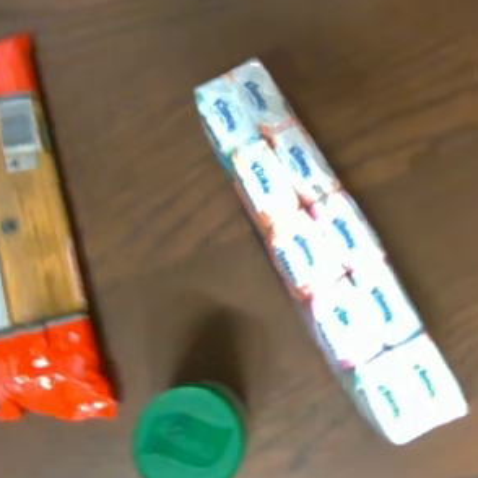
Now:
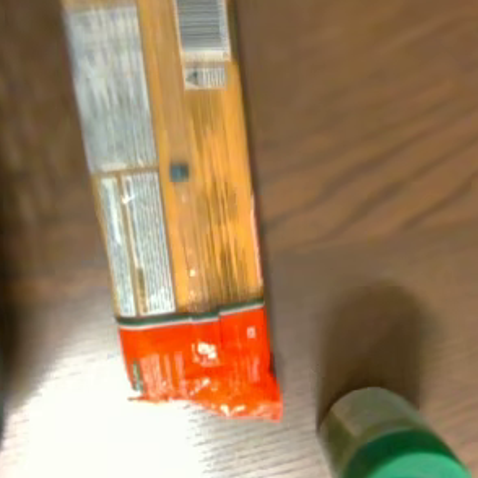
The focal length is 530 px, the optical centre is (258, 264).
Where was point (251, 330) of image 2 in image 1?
[73, 336]
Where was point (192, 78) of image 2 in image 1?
[13, 166]
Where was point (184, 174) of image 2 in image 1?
[12, 228]
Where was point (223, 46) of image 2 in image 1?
[34, 143]
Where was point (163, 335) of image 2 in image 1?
[1, 345]
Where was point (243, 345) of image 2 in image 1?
[66, 347]
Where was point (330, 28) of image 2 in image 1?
[119, 122]
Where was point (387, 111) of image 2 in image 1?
[170, 167]
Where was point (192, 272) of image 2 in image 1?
[23, 296]
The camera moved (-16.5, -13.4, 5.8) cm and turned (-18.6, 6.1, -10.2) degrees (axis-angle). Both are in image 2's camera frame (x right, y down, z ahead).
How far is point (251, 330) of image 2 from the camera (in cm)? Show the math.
In image 1: (73, 336)
Lens distortion: small
Without the rotation = (73, 336) rotated by (18.6, -6.1, 10.2) degrees = (8, 120)
Parallax in x = 8 - 251 = -243 px
Pixels from centre = 8 - 258 = -250 px
Depth = (focal length * move right - pixels from centre * move ahead) / parallax = (530 * (-16.5) - (-250) * 5.8) / (-243) = (-8745 - (-1450)) / (-243) = -7295 / (-243) = 30.0 cm
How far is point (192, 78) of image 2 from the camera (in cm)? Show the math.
In image 1: (13, 166)
Lens distortion: small
Without the rotation = (13, 166) rotated by (18.6, -6.1, 10.2) degrees = (-59, -103)
Parallax in x = -59 - 192 = -251 px
Pixels from centre = -59 - 258 = -317 px
Depth = (focal length * move right - pixels from centre * move ahead) / parallax = (530 * (-16.5) - (-317) * 5.8) / (-251) = (-8745 - (-1838.6)) / (-251) = -6906.4 / (-251) = 27.5 cm
